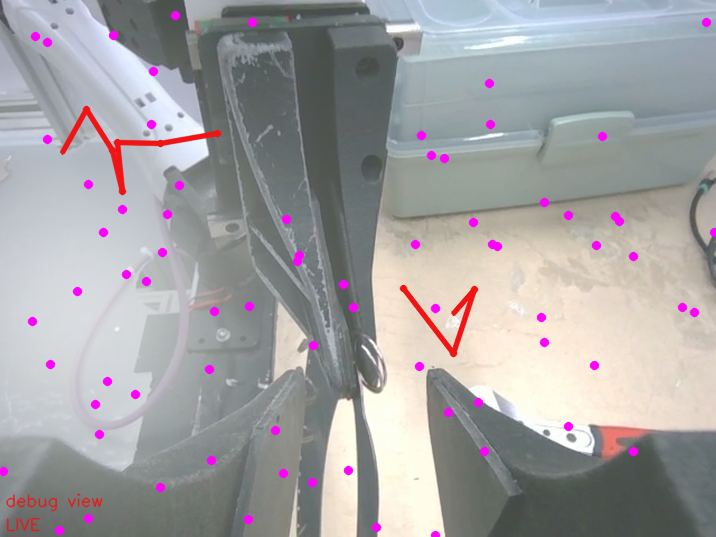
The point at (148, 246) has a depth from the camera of 22 inches.
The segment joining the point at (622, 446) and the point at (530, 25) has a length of 15 inches.
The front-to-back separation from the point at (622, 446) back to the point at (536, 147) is 4 inches.
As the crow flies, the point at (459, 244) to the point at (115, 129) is 14 inches.
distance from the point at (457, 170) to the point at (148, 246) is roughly 14 inches
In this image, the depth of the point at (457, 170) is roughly 21 inches.
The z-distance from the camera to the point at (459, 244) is 22 inches.
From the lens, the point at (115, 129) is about 16 inches away.
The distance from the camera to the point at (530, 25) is 17 inches.
